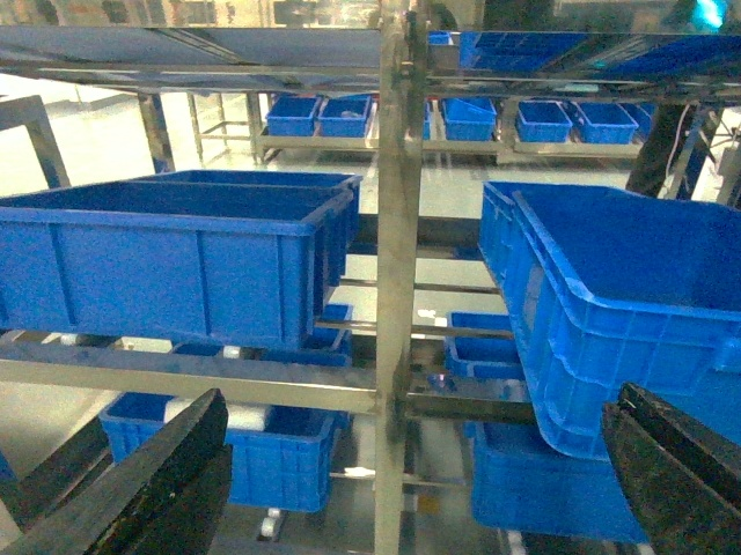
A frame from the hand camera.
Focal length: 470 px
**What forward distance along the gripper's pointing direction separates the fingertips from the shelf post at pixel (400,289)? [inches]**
13.4

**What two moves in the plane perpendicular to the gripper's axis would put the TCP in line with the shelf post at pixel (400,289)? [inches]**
0.5 to the right, 6.9 down

